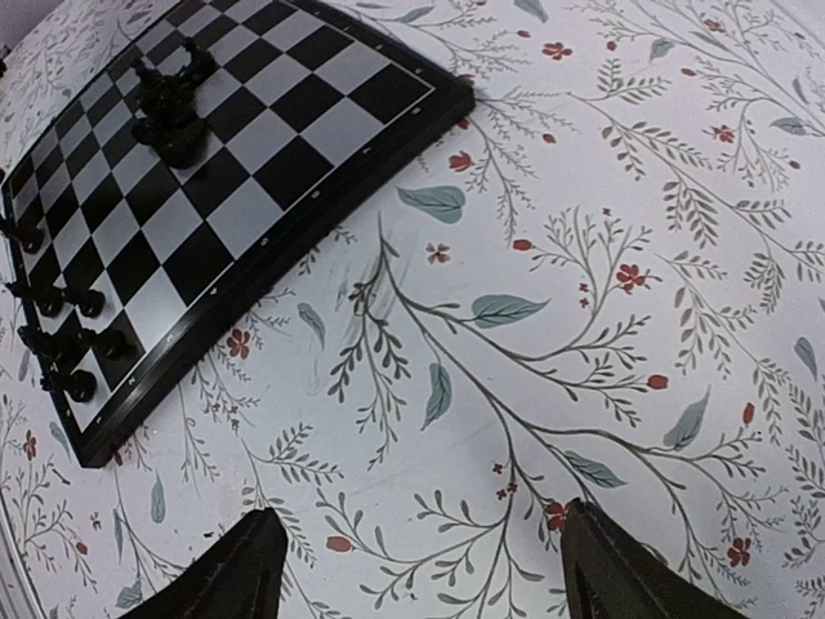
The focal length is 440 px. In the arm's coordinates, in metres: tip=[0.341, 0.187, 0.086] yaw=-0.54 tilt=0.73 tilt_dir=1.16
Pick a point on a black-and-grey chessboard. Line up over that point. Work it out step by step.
Black-and-grey chessboard: at (316, 106)
Where the gripper would land: (443, 489)
Error right in the picture ~ -0.056 m
Error up in the picture ~ 0.183 m
Picture right, in the arm's axes = (cos(yaw), sin(yaw)) = (cos(-0.54), sin(-0.54)) = (0.858, -0.514)
Picture up, in the arm's axes = (-sin(yaw), cos(yaw)) = (0.514, 0.858)
Move = error right * picture right + error up * picture up = -0.056 * (0.858, -0.514) + 0.183 * (0.514, 0.858) = (0.046, 0.186) m
Goal = tip + move = (0.341, 0.187) + (0.046, 0.186) = (0.387, 0.373) m
Length of the move = sqrt(0.046**2 + 0.186**2) = 0.192 m
Lined up before the move (within 0.02 m)? 0.192 >= 0.02, so no
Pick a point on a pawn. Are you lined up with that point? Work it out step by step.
Pawn: at (110, 342)
Where the gripper would land: (443, 489)
Error right in the picture ~ -0.162 m
Error up in the picture ~ 0.062 m
Picture right, in the arm's axes = (cos(yaw), sin(yaw)) = (cos(-0.54), sin(-0.54)) = (0.858, -0.514)
Picture up, in the arm's axes = (-sin(yaw), cos(yaw)) = (0.514, 0.858)
Move = error right * picture right + error up * picture up = -0.162 * (0.858, -0.514) + 0.062 * (0.514, 0.858) = (-0.107, 0.136) m
Goal = tip + move = (0.341, 0.187) + (-0.107, 0.136) = (0.234, 0.323) m
Length of the move = sqrt((-0.107)**2 + 0.136**2) = 0.173 m
Lined up (within 0.02 m)? 0.173 >= 0.02, so no
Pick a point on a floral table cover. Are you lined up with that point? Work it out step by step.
Floral table cover: at (574, 306)
Where the gripper would land: (443, 489)
Error right in the picture ~ 0.059 m
Error up in the picture ~ 0.073 m
Picture right, in the arm's axes = (cos(yaw), sin(yaw)) = (cos(-0.54), sin(-0.54)) = (0.858, -0.514)
Picture up, in the arm's axes = (-sin(yaw), cos(yaw)) = (0.514, 0.858)
Move = error right * picture right + error up * picture up = 0.059 * (0.858, -0.514) + 0.073 * (0.514, 0.858) = (0.088, 0.032) m
Goal = tip + move = (0.341, 0.187) + (0.088, 0.032) = (0.429, 0.219) m
Length of the move = sqrt(0.088**2 + 0.032**2) = 0.094 m
Lined up (within 0.02 m)? 0.094 >= 0.02, so no
